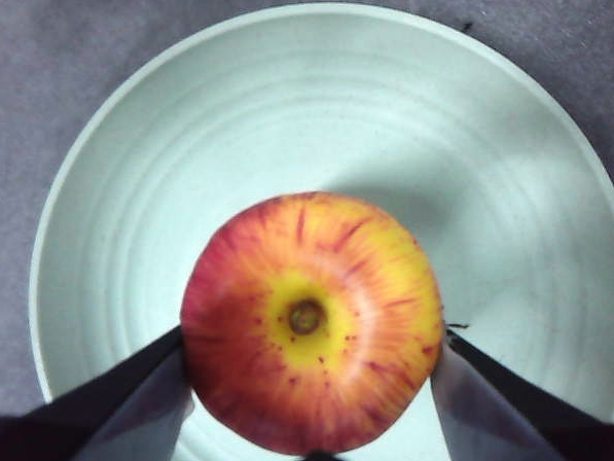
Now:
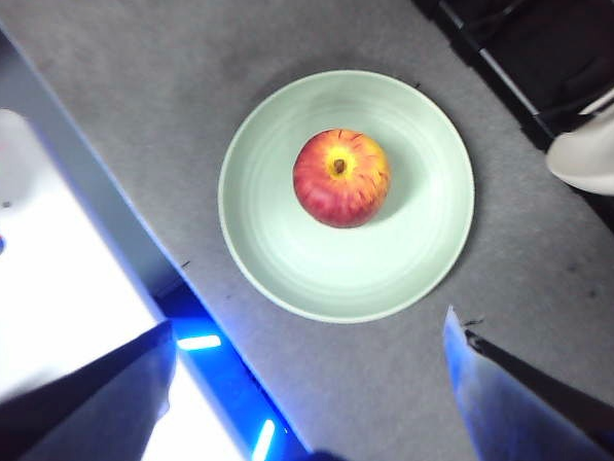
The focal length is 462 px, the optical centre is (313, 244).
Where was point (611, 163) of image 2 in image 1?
out of view
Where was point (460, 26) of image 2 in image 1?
out of view
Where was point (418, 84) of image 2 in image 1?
[468, 24]
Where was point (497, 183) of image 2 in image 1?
out of view
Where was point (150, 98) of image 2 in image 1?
out of view
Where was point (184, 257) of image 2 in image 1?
hidden
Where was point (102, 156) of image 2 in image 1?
out of view
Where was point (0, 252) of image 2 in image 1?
out of view
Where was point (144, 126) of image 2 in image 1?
out of view
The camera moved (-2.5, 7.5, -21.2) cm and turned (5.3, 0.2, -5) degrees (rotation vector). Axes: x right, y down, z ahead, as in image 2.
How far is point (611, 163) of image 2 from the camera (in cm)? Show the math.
Match in image 1: out of view, so can't triangulate
Estimated depth ~ 26.6 cm
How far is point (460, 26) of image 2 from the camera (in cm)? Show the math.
Match in image 1: out of view, so can't triangulate
Estimated depth ~ 36.4 cm
